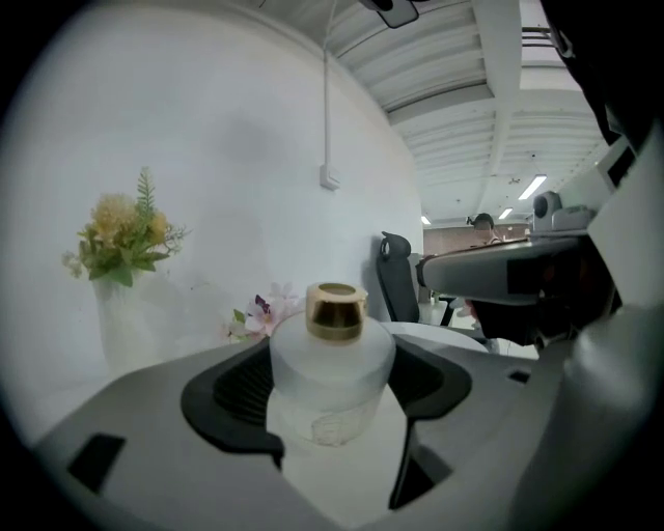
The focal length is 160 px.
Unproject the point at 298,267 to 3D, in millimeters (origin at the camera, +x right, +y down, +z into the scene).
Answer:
(-112, 10, 516)

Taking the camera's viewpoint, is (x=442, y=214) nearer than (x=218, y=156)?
No

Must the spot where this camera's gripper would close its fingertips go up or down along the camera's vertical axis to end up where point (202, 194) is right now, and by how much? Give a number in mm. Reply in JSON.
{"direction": "up", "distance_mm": 223}

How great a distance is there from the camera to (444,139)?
1544 millimetres

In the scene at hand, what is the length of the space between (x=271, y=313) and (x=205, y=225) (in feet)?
0.938

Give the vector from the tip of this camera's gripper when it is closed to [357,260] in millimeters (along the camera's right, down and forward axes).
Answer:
(121, -70, 668)

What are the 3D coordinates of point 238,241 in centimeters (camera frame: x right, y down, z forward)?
(-24.5, -6.0, 37.0)

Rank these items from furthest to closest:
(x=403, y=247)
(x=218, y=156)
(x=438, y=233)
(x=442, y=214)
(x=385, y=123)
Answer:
(x=438, y=233) > (x=442, y=214) > (x=385, y=123) > (x=403, y=247) > (x=218, y=156)

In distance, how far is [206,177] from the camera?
11.71 inches

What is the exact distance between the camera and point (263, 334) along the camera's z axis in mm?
186

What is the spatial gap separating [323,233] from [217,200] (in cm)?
37.6

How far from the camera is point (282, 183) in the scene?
0.459 metres

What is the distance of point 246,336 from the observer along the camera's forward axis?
0.625 feet

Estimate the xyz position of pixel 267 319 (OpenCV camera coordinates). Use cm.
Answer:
(-9.0, 7.8, 20.3)

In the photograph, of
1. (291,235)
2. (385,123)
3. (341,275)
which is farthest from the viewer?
(385,123)

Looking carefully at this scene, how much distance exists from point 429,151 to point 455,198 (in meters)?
2.458

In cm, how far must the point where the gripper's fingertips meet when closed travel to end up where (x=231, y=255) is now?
37.1

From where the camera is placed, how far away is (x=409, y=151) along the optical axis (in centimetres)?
185.0

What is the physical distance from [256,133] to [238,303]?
1.685 feet

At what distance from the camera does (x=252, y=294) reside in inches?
15.75

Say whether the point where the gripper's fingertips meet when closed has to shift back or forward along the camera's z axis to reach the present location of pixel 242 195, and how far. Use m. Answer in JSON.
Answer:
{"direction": "forward", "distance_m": 0.260}

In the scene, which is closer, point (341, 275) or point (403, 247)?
point (341, 275)

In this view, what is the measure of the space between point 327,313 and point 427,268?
8.4cm

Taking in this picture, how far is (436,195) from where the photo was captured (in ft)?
11.371

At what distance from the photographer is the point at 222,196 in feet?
1.091

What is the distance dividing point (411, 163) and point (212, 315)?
2609 mm

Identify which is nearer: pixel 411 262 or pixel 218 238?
pixel 218 238
